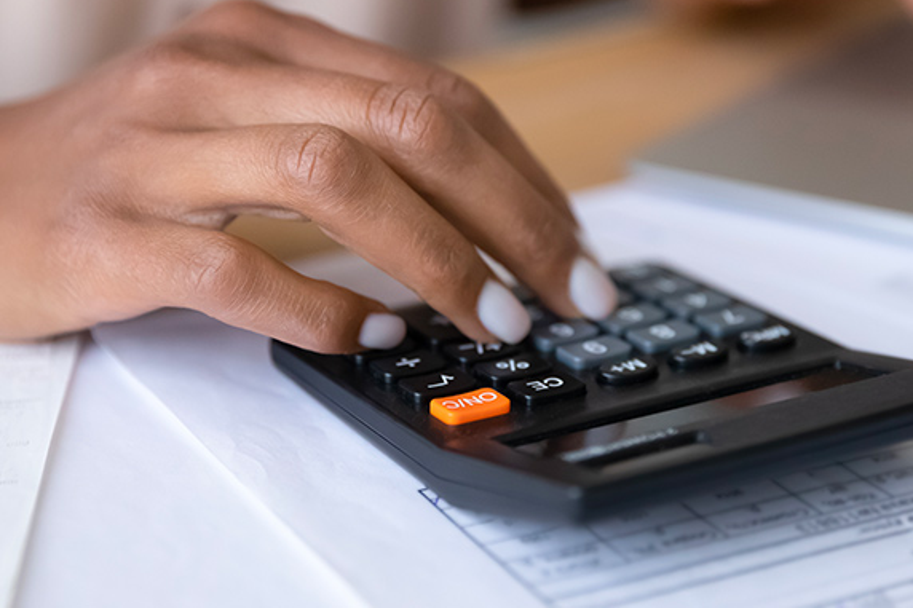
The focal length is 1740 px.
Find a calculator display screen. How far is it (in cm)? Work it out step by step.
Location: (685, 415)
Edge pixels: (516, 447), (877, 374)
Apparent size = √((877 − 516)² + (447 − 374)²) = 368 px
Real size ≈ 7.0 cm
Depth = focal length × real size / apparent size = 1740 × 7.0 / 368 = 33.1 cm
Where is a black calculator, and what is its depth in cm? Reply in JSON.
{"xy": [629, 398], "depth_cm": 34.7}
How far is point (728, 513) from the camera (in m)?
0.33
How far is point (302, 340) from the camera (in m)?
0.37
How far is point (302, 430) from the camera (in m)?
0.36
